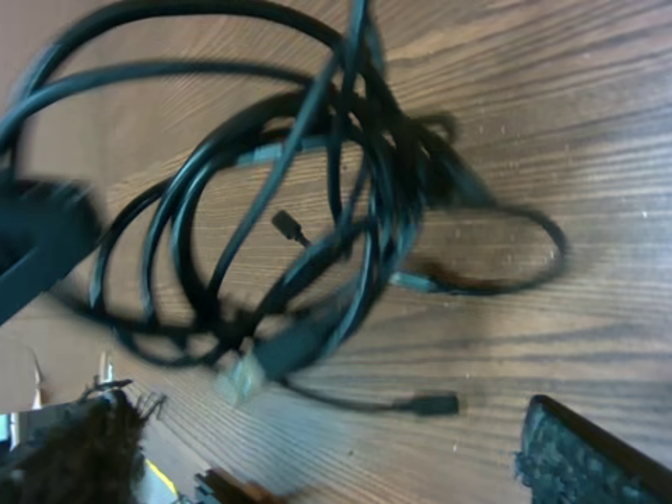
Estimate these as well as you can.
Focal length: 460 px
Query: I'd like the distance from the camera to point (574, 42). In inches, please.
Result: 8.2 in.
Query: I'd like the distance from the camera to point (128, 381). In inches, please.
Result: 29.2 in.
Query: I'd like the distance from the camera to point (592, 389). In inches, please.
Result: 8.1 in.
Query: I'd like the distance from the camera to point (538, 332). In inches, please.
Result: 8.9 in.
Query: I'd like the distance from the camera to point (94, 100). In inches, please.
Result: 32.6 in.
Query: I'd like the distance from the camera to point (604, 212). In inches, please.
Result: 7.9 in.
